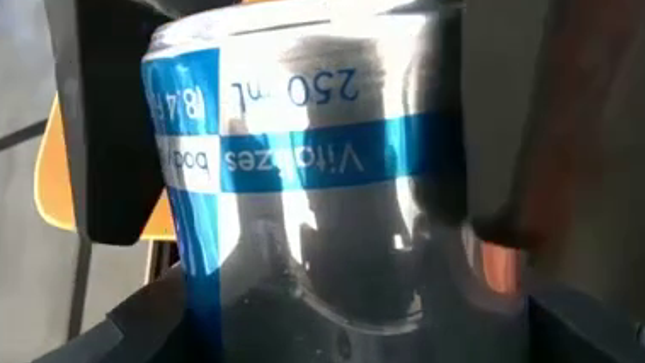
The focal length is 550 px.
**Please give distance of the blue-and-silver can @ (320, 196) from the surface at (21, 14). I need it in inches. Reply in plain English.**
About 127.9 inches, straight-line.

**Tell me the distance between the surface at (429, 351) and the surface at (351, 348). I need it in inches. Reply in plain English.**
~0.4 inches

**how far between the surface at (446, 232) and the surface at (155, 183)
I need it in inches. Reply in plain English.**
About 2.8 inches.

